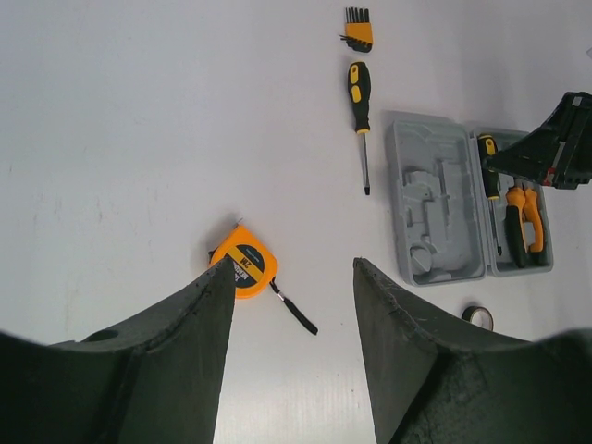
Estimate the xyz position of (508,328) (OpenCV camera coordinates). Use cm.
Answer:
(28.0, 14.2, 47.6)

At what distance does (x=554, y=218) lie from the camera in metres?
0.544

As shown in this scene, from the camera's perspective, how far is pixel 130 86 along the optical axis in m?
0.342

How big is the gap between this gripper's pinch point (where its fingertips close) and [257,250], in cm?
19.9

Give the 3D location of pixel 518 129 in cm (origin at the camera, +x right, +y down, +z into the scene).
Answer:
(33.4, -14.2, 54.2)

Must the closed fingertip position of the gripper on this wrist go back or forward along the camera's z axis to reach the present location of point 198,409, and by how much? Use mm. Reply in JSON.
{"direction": "back", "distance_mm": 55}

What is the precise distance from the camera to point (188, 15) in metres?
0.374

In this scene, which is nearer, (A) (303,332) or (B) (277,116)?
(A) (303,332)

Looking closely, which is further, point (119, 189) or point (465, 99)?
point (465, 99)

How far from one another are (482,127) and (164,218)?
1.379 feet

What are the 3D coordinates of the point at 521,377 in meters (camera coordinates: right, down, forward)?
(0.027, 0.019, 0.044)

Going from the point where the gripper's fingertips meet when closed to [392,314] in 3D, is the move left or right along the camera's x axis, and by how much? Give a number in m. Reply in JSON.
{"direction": "right", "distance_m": 0.026}

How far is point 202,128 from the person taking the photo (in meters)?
0.362

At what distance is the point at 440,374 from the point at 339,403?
0.355m

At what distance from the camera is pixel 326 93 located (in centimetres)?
42.3

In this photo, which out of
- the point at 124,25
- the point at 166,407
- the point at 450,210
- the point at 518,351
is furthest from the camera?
the point at 450,210

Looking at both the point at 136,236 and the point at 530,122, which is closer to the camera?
the point at 136,236

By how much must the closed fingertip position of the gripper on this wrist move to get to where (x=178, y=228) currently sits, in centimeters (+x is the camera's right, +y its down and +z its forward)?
(-11.2, -1.3, 19.0)

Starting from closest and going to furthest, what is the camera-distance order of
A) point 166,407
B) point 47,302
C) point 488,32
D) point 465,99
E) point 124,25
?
point 166,407
point 47,302
point 124,25
point 465,99
point 488,32

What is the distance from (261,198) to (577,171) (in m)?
0.342

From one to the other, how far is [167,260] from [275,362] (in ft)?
0.473

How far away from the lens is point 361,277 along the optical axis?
13.1cm

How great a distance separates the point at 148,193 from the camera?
33.4 cm

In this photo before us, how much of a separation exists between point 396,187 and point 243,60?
224 mm

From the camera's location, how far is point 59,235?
30.3 centimetres

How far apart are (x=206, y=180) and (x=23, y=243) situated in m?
0.161

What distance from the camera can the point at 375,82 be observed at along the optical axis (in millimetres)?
453
